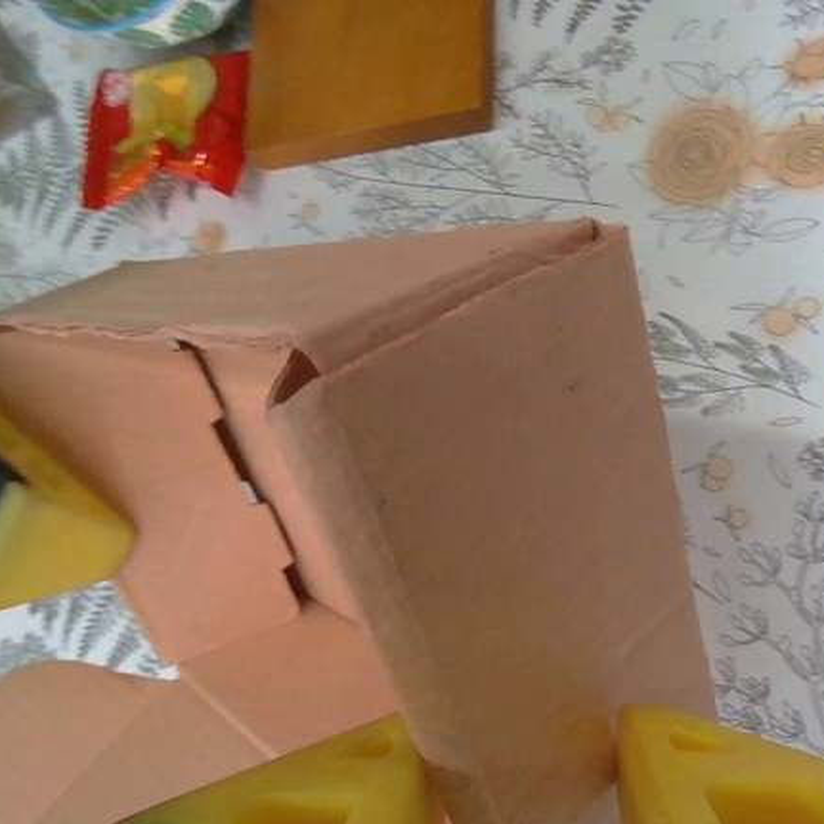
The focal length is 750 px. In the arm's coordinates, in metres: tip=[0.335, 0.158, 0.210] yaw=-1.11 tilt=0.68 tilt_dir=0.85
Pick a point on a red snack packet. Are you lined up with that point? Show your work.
Red snack packet: at (167, 119)
Where the gripper would land if lowered straight down: (531, 742)
Offset right in the image ~ -0.225 m
Offset up in the image ~ 0.247 m
Image right, in the arm's axes = (cos(yaw), sin(yaw)) = (cos(-1.11), sin(-1.11)) = (0.445, -0.896)
Image up, in the arm's axes = (-sin(yaw), cos(yaw)) = (0.896, 0.445)
Move = offset right * image right + offset up * image up = -0.225 * (0.445, -0.896) + 0.247 * (0.896, 0.445) = (0.121, 0.312) m
Goal = tip + move = (0.335, 0.158) + (0.121, 0.312) = (0.456, 0.470) m
Distance to move = sqrt(0.121**2 + 0.312**2) = 0.335 m
Lined up (within 0.02 m)? 0.335 >= 0.02, so no
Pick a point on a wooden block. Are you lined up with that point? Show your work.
Wooden block: at (369, 67)
Where the gripper would land if lowered straight down: (531, 742)
Offset right in the image ~ -0.121 m
Offset up in the image ~ 0.254 m
Image right, in the arm's axes = (cos(yaw), sin(yaw)) = (cos(-1.11), sin(-1.11)) = (0.445, -0.896)
Image up, in the arm's axes = (-sin(yaw), cos(yaw)) = (0.896, 0.445)
Move = offset right * image right + offset up * image up = -0.121 * (0.445, -0.896) + 0.254 * (0.896, 0.445) = (0.174, 0.221) m
Goal = tip + move = (0.335, 0.158) + (0.174, 0.221) = (0.509, 0.379) m
Distance to move = sqrt(0.174**2 + 0.221**2) = 0.281 m
Lined up (within 0.02 m)? 0.281 >= 0.02, so no
